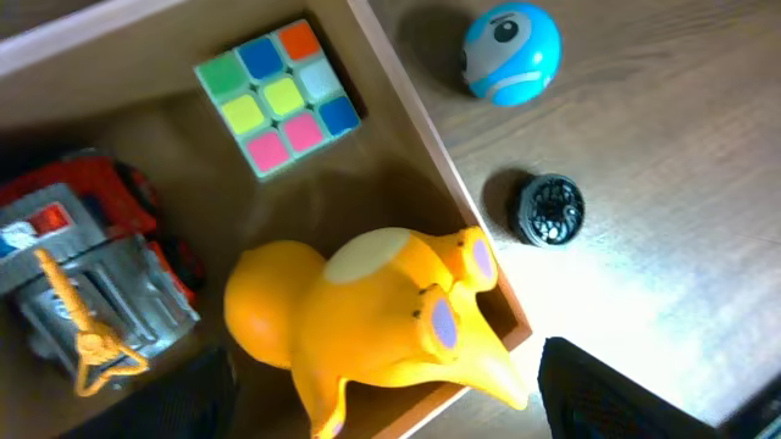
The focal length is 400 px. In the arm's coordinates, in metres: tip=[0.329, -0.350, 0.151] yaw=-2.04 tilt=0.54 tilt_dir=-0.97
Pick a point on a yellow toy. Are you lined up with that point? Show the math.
Yellow toy: at (367, 317)
Spot straight below the gripper: (352, 316)
Error right in the picture ≈ 0.005 m
Error up in the picture ≈ 0.000 m
Picture right, in the arm's axes = (cos(yaw), sin(yaw)) = (cos(-2.04), sin(-2.04)) = (-0.452, -0.892)
Picture up, in the arm's axes = (-sin(yaw), cos(yaw)) = (0.892, -0.452)
Move = error right × picture right + error up × picture up = 0.005 × (-0.452, -0.892) + 0.000 × (0.892, -0.452) = (-0.002, -0.004) m
Goal = tip + move = (0.329, -0.350) + (-0.002, -0.004) = (0.327, -0.354) m
Length of the move = √((-0.002)² + (-0.004)²) = 0.004 m
Lined up (within 0.02 m)? 0.004 < 0.02, so yes
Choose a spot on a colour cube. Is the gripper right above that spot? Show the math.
Colour cube: at (272, 85)
Spot straight below the gripper: (352, 316)
Error right in the picture ≈ -0.029 m
Error up in the picture ≈ 0.097 m
Picture right, in the arm's axes = (cos(yaw), sin(yaw)) = (cos(-2.04), sin(-2.04)) = (-0.452, -0.892)
Picture up, in the arm's axes = (-sin(yaw), cos(yaw)) = (0.892, -0.452)
Move = error right × picture right + error up × picture up = -0.029 × (-0.452, -0.892) + 0.097 × (0.892, -0.452) = (0.100, -0.018) m
Goal = tip + move = (0.329, -0.350) + (0.100, -0.018) = (0.429, -0.368) m
Length of the move = √(0.100² + (-0.018)²) = 0.102 m
Lined up (within 0.02 m)? 0.102 ≥ 0.02, so no
